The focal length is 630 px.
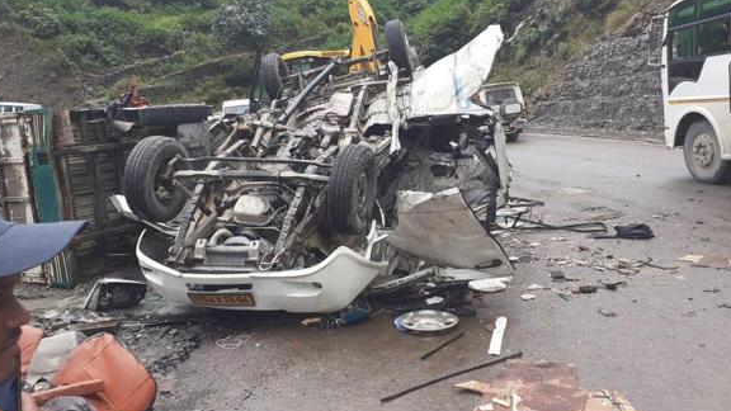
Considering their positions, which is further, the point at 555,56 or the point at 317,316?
the point at 555,56

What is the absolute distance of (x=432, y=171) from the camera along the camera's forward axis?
6.80 metres

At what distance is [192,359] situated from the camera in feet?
15.0

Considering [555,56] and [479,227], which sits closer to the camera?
[479,227]

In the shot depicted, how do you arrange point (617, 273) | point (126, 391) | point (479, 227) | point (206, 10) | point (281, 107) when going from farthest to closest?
point (206, 10) → point (281, 107) → point (617, 273) → point (479, 227) → point (126, 391)

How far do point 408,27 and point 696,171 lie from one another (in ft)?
89.7

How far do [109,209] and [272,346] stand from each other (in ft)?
10.9

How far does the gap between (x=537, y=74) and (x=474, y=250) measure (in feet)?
76.2

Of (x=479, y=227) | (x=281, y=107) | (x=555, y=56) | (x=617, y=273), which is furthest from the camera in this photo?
(x=555, y=56)

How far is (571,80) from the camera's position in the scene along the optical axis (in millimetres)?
23707

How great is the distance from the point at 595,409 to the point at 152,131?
5.81 m

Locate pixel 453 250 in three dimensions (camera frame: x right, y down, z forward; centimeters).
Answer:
(70, 36, 500)

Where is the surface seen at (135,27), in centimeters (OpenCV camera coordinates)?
(-1264, -978, 3462)

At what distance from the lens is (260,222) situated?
5256 millimetres

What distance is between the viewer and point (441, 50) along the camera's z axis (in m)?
31.8

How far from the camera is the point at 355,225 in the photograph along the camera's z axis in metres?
5.03

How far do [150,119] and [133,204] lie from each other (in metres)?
1.80

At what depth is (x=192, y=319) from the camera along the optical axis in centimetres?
535

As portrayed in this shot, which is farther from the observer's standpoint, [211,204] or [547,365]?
[211,204]

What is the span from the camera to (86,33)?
1302 inches

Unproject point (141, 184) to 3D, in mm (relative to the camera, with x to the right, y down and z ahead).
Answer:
(-1904, -178, 5360)

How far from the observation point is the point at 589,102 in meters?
22.2

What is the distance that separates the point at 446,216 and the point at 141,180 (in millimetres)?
2587
